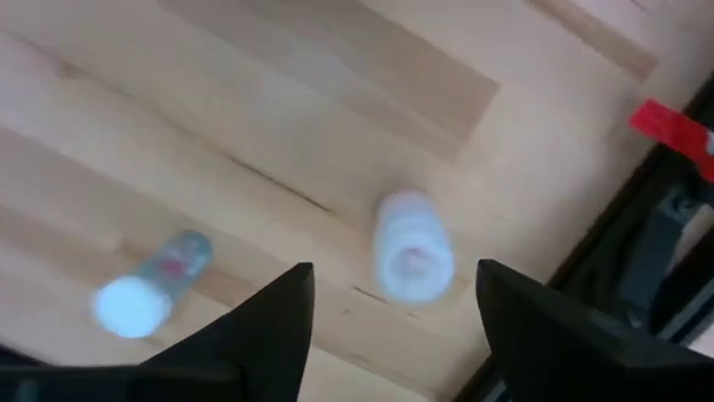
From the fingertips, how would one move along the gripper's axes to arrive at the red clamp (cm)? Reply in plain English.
12.0 centimetres to the right, 3.1 centimetres up and 7.6 centimetres forward in the hand's frame.
